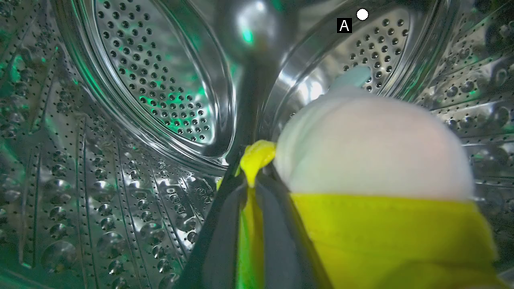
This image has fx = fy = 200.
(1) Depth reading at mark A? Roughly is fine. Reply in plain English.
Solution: The depth of mark A is 0.28 m.
